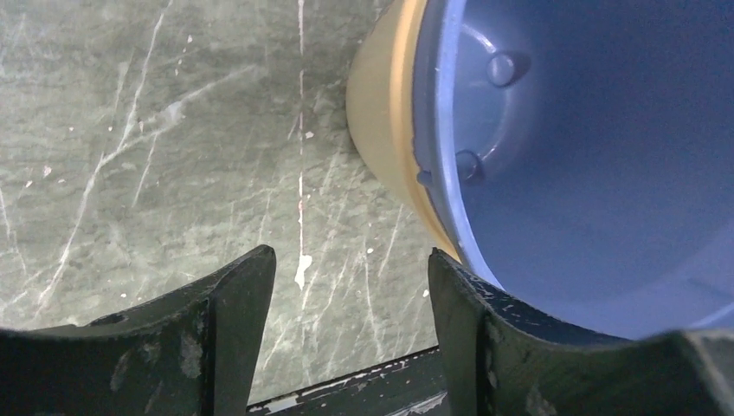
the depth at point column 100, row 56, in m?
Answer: around 0.269 meters
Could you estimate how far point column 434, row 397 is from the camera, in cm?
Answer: around 48.4 centimeters
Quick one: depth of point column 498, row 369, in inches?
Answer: around 2.8 inches
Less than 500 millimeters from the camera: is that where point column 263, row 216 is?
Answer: yes
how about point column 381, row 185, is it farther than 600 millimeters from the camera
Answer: no
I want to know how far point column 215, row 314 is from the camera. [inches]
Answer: around 3.5 inches
